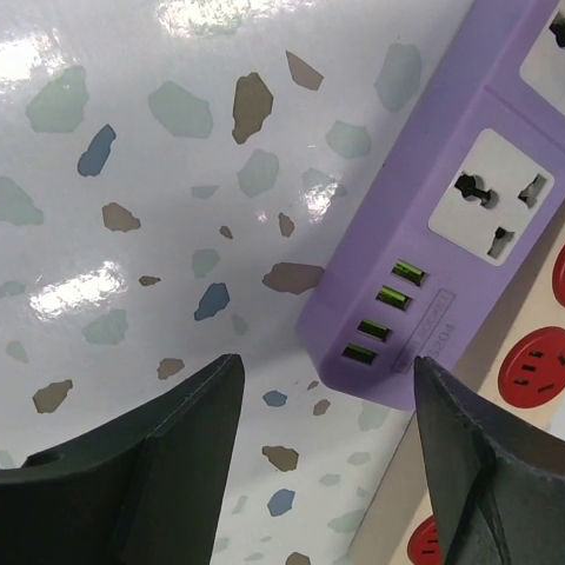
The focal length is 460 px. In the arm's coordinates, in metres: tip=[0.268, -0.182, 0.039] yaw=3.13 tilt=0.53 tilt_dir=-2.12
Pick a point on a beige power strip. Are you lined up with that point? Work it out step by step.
Beige power strip: at (529, 306)
Going straight down, the gripper lands at: (327, 362)
Error right in the image ≈ 0.076 m
Error up in the image ≈ 0.010 m
Image right, in the arm's axes = (cos(yaw), sin(yaw)) = (cos(3.13), sin(3.13)) = (-1.000, 0.012)
Image up, in the arm's axes = (-sin(yaw), cos(yaw)) = (-0.012, -1.000)
Move = error right × image right + error up × image up = 0.076 × (-1.000, 0.012) + 0.010 × (-0.012, -1.000) = (-0.076, -0.009) m
New position = tip + move = (0.268, -0.182) + (-0.076, -0.009) = (0.192, -0.191) m
Distance to move = √((-0.076)² + (-0.009)²) = 0.077 m
Lined up (within 0.02 m)? 0.077 ≥ 0.02, so no
